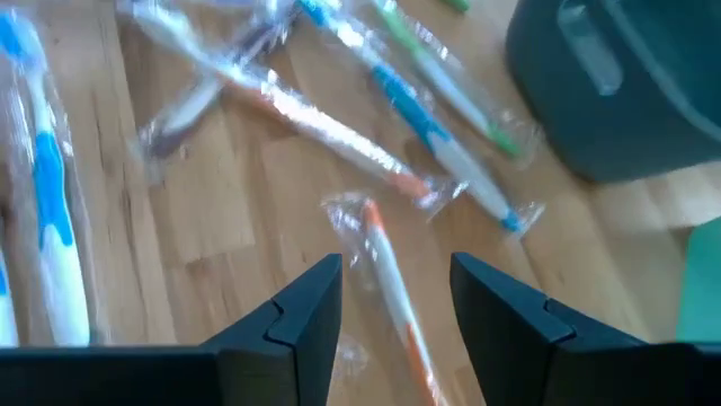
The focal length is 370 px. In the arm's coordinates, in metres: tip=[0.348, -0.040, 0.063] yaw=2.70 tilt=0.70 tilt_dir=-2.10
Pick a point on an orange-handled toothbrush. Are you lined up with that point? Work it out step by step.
Orange-handled toothbrush: at (389, 276)
Spot straight below the gripper: (379, 290)
Error right in the image ≈ 0.005 m
Error up in the image ≈ 0.007 m
Image right, in the arm's axes = (cos(yaw), sin(yaw)) = (cos(2.70), sin(2.70)) = (-0.904, 0.427)
Image up, in the arm's axes = (-sin(yaw), cos(yaw)) = (-0.427, -0.904)
Move = error right × image right + error up × image up = 0.005 × (-0.904, 0.427) + 0.007 × (-0.427, -0.904) = (-0.008, -0.004) m
Goal = tip + move = (0.348, -0.040) + (-0.008, -0.004) = (0.340, -0.044) m
Distance to move = √((-0.008)² + (-0.004)²) = 0.009 m
Lined up (within 0.02 m)? 0.009 < 0.02, so yes
